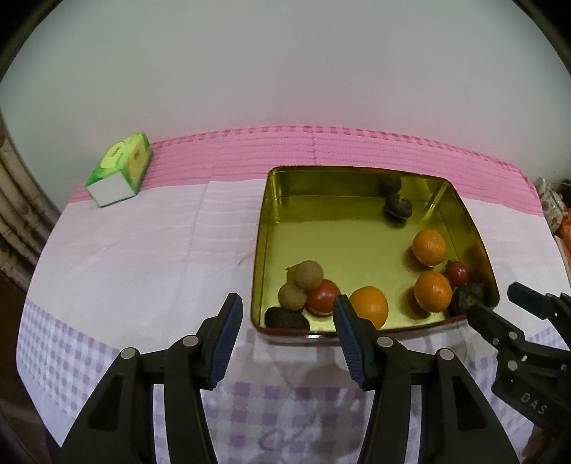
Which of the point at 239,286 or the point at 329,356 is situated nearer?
the point at 329,356

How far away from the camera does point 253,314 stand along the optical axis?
15.0 centimetres

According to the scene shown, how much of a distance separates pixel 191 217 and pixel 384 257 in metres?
0.242

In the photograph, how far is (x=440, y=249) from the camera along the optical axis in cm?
19.2

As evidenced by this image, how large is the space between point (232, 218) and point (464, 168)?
0.443 meters

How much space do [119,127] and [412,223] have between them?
2.034 feet

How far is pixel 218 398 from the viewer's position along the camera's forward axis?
0.151 m

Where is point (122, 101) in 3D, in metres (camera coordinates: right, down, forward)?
(-0.359, -0.308, 0.306)

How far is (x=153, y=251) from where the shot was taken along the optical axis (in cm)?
24.2

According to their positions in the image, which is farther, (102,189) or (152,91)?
(152,91)

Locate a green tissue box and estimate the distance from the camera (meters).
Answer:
(120, 170), 0.263 meters

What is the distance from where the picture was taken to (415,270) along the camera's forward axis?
212 mm

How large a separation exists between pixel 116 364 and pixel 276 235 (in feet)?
0.675

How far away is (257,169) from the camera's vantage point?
315mm

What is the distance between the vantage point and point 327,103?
34.1 centimetres

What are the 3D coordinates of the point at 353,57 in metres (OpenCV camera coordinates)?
(0.113, -0.310, 0.261)

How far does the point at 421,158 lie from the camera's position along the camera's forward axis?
0.328 metres

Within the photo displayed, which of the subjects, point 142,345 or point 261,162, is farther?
point 261,162
